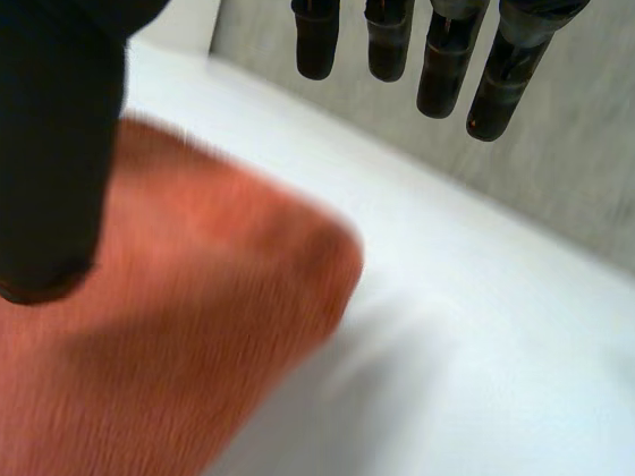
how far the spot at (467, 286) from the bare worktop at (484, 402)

Roughly 133 mm in a straight line.

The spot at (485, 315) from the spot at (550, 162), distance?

That's roughly 373 mm.

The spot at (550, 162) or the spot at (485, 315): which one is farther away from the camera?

The spot at (550, 162).

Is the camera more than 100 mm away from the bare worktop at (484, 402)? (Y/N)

Y

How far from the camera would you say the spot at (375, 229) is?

It's about 397 mm away.

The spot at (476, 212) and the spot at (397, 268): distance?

The distance is about 273 mm.

